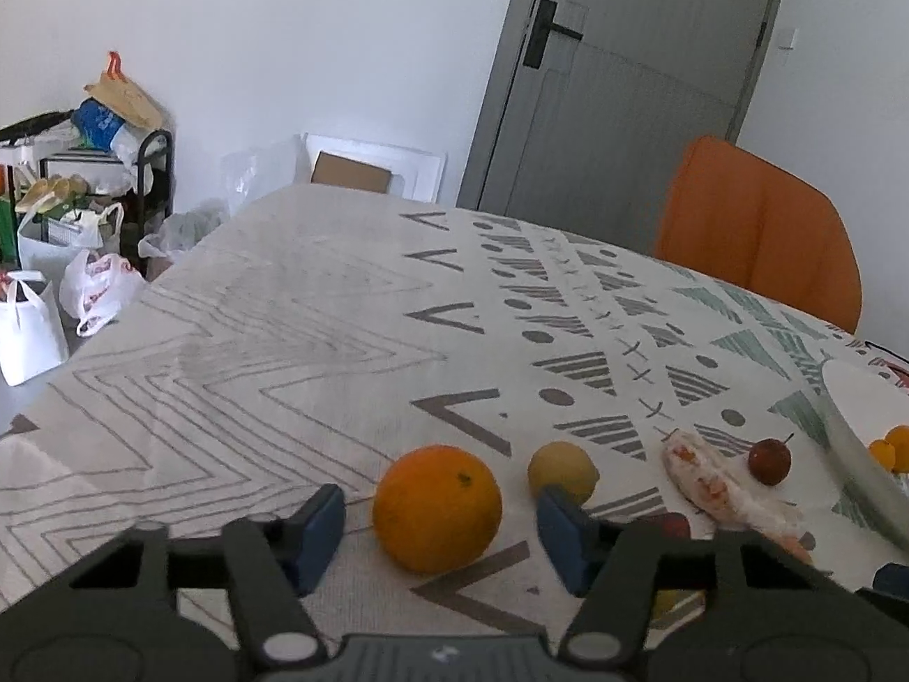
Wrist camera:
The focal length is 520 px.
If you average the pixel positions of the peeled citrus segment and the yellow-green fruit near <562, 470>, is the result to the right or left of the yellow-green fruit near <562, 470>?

right

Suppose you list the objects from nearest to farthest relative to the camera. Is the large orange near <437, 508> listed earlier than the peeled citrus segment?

yes

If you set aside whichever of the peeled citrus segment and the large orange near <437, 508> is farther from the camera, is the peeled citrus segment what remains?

no

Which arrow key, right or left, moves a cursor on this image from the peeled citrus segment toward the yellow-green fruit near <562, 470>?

left

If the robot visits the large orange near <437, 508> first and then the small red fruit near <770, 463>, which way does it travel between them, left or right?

right

